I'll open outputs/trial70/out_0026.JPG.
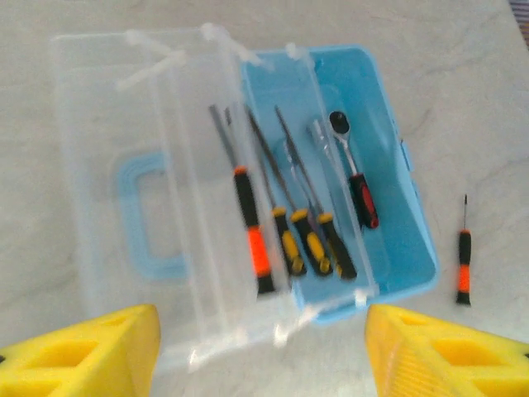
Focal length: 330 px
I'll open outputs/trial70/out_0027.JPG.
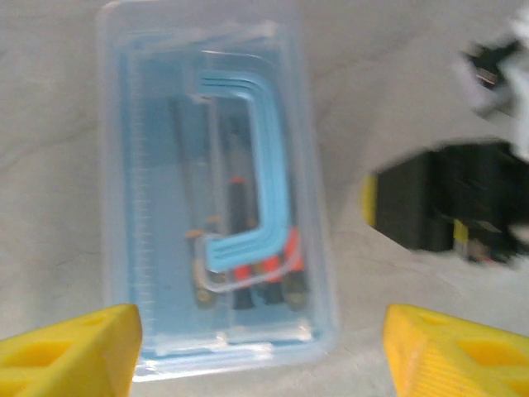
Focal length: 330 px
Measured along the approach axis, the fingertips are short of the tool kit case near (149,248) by 196 millimeters.
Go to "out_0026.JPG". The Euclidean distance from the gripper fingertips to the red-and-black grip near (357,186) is 309 millimeters.
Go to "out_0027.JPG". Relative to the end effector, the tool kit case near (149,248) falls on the left.
